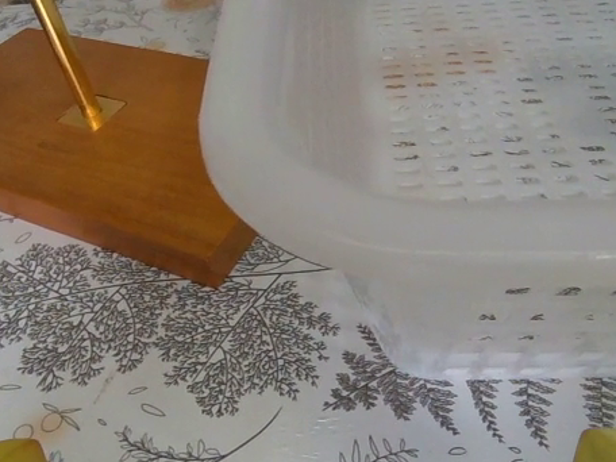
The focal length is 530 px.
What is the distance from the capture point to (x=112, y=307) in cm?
19.5

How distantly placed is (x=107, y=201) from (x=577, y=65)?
0.794ft

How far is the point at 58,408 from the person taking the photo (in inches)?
6.59

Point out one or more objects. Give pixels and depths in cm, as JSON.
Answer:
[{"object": "tabletop", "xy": [199, 388], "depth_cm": 16.9}, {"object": "white basket", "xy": [469, 146], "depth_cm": 24.0}]

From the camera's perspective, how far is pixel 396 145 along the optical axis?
0.799 ft

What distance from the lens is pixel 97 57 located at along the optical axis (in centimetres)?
29.5

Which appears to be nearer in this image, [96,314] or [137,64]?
[96,314]

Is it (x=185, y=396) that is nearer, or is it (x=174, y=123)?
(x=185, y=396)

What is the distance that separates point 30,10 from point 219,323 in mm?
342

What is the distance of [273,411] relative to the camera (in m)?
0.162

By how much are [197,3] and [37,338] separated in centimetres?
27.6

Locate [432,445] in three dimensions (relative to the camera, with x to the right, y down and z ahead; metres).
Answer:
(0.037, 0.063, 0.152)

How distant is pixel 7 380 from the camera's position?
17.6 cm

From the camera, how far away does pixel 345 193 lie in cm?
7.6

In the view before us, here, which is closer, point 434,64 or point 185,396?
point 185,396

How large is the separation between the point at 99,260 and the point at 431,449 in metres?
0.146

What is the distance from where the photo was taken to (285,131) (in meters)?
0.092

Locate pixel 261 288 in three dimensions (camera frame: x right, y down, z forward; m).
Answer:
(-0.018, 0.022, 0.196)
